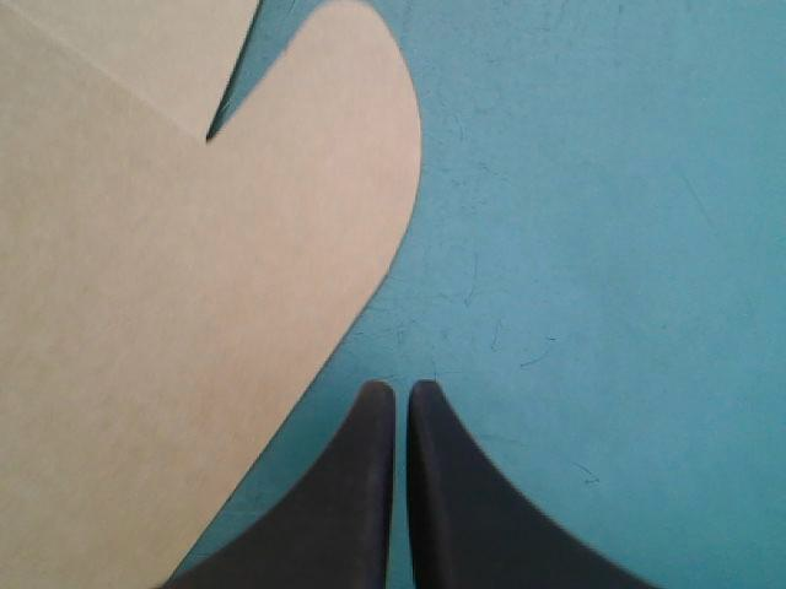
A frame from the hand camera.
[request] Move the end effector until it points at the teal-green cover @ (590, 184) — how far in each direction, sideways and vertical? Reply in plain English.
[reply] Jog 96 millimetres right and 5 millimetres up.
[request] Please estimate how far the teal-green cover @ (590, 184) lies ahead of the gripper tips along its pointing axis. Reply in plain English.
[reply] Around 193 millimetres to go.
